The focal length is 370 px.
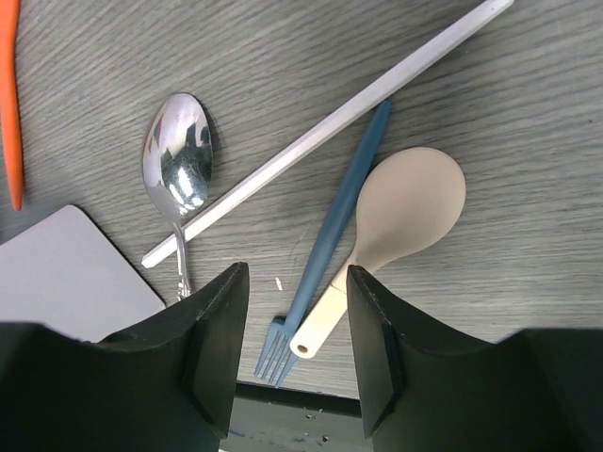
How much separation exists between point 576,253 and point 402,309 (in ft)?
0.220

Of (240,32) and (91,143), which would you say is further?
(91,143)

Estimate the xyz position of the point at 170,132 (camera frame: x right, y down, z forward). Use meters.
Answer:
(-0.052, -0.037, 0.145)

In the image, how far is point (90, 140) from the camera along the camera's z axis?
178 millimetres

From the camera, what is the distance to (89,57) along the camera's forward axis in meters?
0.148

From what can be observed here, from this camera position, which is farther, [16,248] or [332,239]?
[16,248]

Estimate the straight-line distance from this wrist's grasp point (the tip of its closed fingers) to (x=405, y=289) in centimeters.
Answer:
4.7

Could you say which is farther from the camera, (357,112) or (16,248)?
(16,248)

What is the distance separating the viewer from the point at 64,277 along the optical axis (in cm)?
20.2

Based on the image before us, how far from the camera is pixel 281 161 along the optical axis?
5.40 inches

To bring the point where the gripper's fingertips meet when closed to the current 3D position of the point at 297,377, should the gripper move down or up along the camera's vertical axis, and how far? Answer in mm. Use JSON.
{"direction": "down", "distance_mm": 80}

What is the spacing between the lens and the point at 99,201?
0.207m

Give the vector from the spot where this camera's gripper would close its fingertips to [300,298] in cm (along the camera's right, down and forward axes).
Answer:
(0.1, 1.7, 2.8)

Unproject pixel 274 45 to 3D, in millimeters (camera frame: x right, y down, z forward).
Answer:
(-9, -57, 116)

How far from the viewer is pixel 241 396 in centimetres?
28.7

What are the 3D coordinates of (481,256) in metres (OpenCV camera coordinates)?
(0.064, 0.011, 0.132)

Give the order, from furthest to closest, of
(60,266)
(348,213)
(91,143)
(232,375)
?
1. (60,266)
2. (91,143)
3. (348,213)
4. (232,375)

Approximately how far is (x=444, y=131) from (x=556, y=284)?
0.068 meters

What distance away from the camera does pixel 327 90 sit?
0.118m

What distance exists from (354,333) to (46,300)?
168mm

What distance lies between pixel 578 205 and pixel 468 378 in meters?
0.090

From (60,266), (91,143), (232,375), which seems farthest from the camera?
(60,266)

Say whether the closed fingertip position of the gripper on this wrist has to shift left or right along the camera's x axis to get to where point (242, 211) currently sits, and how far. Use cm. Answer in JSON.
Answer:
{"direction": "left", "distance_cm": 2.4}

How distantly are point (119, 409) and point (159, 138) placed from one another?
0.118 meters

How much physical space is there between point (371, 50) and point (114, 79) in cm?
10.7

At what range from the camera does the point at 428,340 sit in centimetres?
7.2

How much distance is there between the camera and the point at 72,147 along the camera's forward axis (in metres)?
0.187
